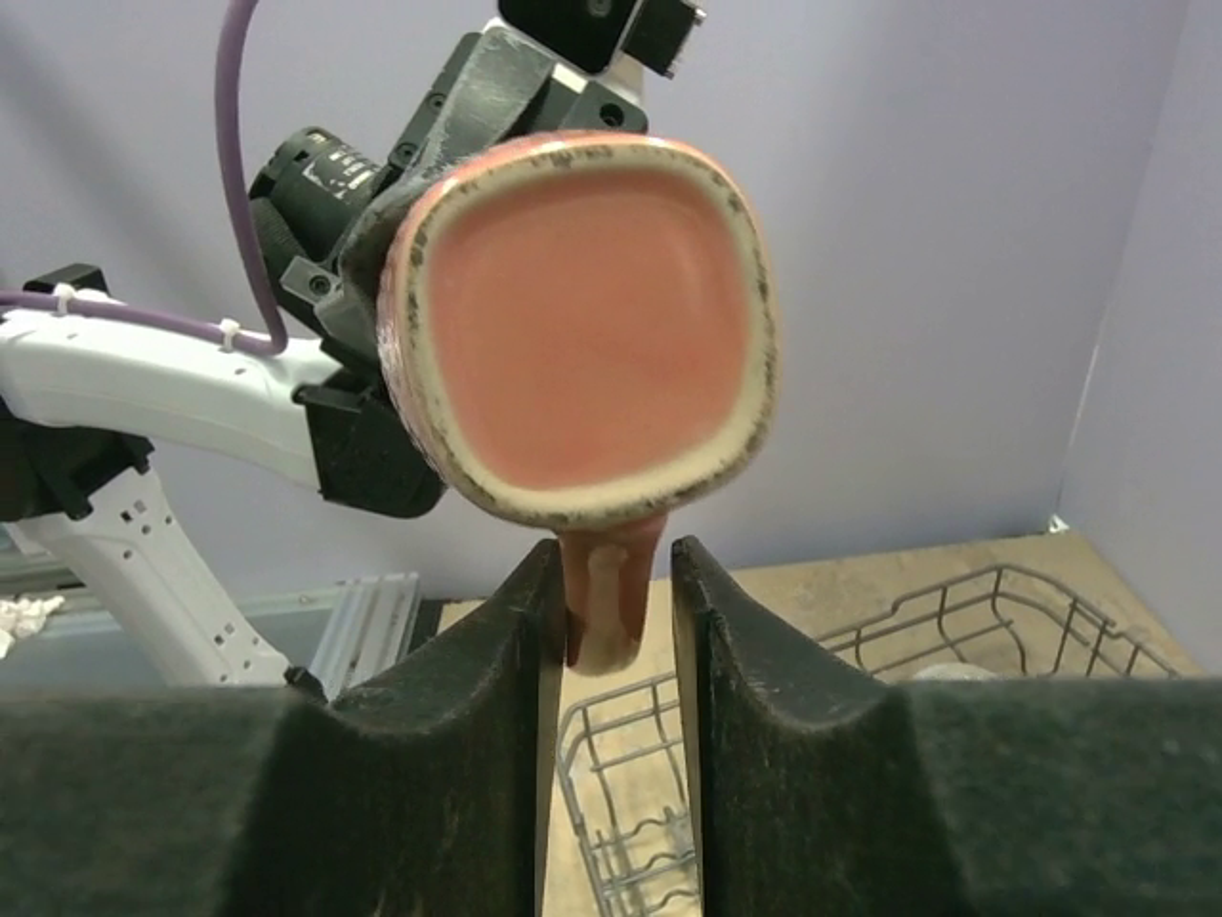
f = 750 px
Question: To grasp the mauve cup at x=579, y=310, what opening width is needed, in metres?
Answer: 0.044 metres

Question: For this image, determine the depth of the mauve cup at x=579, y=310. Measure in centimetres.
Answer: 8.3 centimetres

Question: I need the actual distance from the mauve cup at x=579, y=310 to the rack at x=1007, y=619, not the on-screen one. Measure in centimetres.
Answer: 75.5 centimetres

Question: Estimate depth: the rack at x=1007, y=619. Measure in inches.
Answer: 28.3 inches

